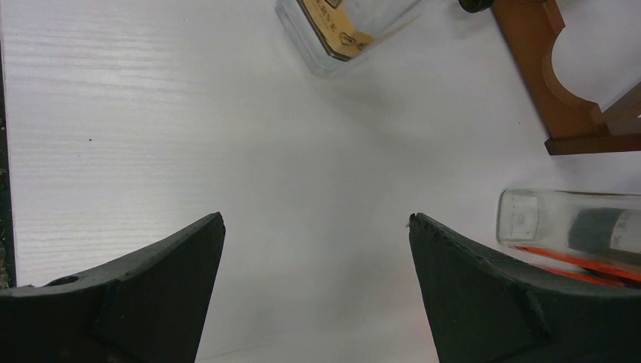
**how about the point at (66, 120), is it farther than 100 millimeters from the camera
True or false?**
true

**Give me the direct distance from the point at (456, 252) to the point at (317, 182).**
approximately 153 millimeters

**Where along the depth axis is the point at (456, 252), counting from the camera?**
approximately 98 millimeters

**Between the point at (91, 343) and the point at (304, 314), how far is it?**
approximately 194 millimeters

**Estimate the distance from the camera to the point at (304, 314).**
approximately 242 millimeters

